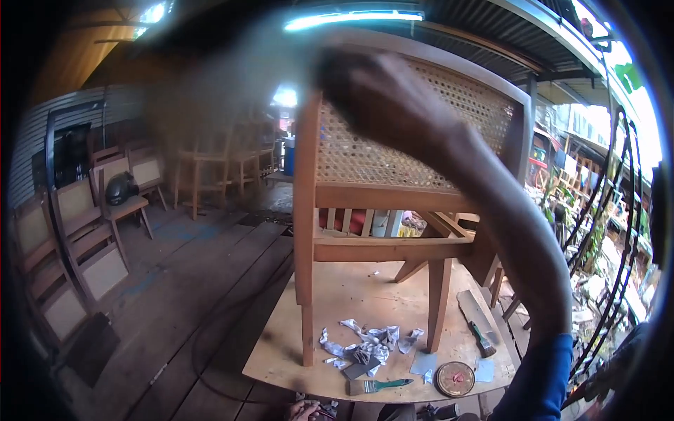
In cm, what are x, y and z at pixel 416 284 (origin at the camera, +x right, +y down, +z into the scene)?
(40.5, 35.6, 101.8)

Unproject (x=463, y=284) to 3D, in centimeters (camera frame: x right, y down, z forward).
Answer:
(68.8, 38.2, 99.6)

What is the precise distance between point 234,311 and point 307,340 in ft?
2.44

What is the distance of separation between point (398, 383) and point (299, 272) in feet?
1.77

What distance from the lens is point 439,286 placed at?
0.65 meters

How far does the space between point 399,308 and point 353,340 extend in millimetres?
270

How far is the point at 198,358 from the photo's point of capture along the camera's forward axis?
2.448ft

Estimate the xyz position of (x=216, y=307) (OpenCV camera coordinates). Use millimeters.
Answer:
(-727, 551, 1054)

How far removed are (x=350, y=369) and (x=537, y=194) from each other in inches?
192.11

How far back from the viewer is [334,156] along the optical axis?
0.36m

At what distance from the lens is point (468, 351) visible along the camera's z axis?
0.60m

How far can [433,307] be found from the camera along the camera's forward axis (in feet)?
2.13

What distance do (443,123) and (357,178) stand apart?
243mm

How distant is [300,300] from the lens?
0.37 metres

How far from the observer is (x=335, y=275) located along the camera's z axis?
104.7 centimetres

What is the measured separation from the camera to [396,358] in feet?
2.02

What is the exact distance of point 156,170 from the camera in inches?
76.64
